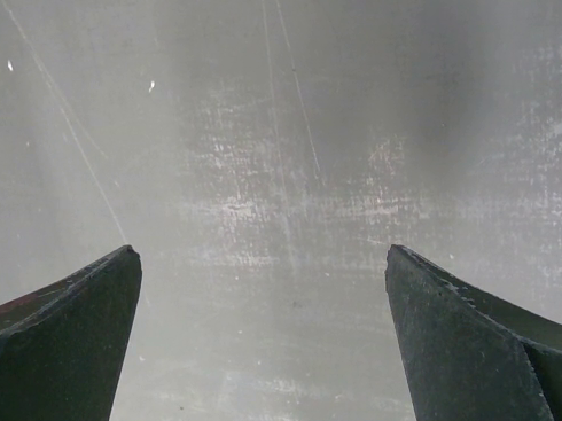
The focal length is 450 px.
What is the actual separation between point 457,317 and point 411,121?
12.6cm

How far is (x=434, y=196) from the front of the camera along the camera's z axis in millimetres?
211

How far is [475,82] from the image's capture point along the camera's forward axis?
188 millimetres

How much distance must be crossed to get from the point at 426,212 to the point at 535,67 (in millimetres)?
77

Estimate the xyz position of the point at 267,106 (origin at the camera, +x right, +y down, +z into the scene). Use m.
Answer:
(-0.007, -0.053, 0.227)

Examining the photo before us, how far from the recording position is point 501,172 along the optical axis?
196mm

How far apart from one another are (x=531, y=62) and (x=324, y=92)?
0.088m

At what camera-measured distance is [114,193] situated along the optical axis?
288 millimetres

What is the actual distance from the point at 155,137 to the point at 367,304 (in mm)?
153

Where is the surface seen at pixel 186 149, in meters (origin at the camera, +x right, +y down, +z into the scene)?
(-0.054, -0.035, 0.255)

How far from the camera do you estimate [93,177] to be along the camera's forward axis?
290 millimetres

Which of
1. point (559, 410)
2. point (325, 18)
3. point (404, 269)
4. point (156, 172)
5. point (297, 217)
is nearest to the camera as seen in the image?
point (559, 410)

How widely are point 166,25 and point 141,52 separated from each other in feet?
0.074

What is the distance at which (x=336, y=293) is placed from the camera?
24.9 centimetres

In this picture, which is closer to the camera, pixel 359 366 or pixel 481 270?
pixel 481 270

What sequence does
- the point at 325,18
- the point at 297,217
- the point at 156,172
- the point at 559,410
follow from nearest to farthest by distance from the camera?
the point at 559,410 < the point at 325,18 < the point at 297,217 < the point at 156,172

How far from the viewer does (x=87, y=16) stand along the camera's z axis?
0.819 ft

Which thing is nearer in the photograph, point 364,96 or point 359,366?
point 364,96

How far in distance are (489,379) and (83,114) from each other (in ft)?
0.877

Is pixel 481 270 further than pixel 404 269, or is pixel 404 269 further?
pixel 481 270

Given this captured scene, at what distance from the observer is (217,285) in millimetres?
281

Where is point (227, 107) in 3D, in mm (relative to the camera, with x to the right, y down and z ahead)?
(-28, -55, 236)

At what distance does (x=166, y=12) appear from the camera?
230 mm
